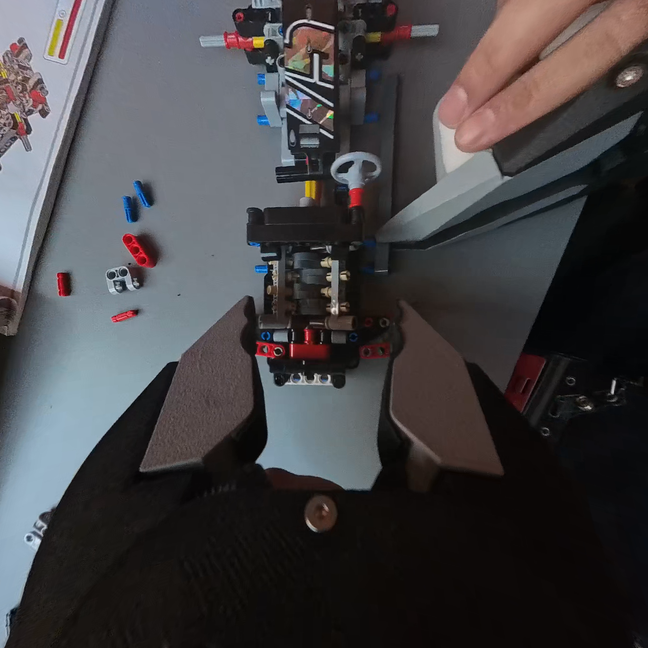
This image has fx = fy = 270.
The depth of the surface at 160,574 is 4.3 cm.
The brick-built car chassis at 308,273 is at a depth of 14.2 cm.
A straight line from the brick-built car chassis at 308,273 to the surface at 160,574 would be 12.1 cm long.
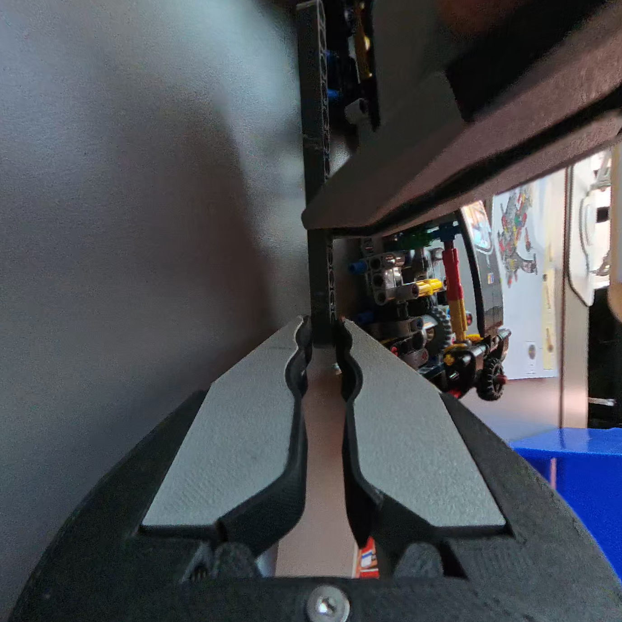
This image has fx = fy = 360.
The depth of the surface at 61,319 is 10.2 cm.
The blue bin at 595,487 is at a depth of 42.0 cm.
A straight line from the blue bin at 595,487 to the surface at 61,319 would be 57.7 cm long.
